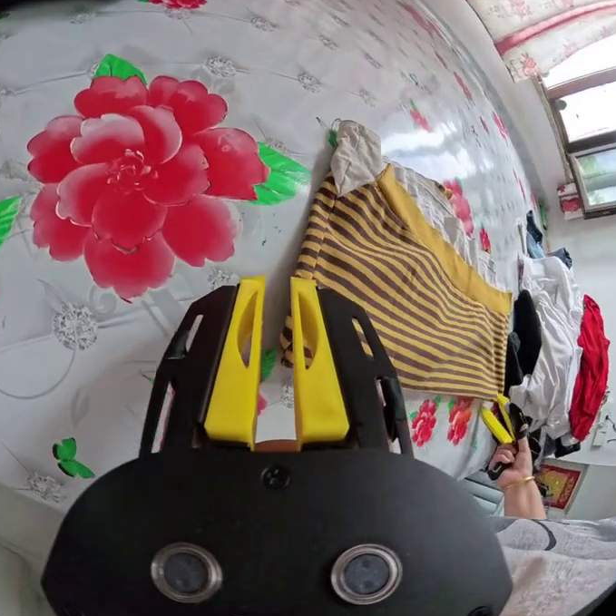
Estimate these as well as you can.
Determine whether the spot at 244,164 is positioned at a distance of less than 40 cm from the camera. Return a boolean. true
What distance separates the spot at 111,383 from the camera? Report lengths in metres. 0.131 m
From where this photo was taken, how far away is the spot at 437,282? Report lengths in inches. 11.6 in
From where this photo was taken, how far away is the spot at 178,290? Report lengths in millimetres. 158 mm
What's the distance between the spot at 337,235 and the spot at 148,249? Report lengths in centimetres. 15.6 cm
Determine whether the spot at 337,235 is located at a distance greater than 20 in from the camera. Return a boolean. false
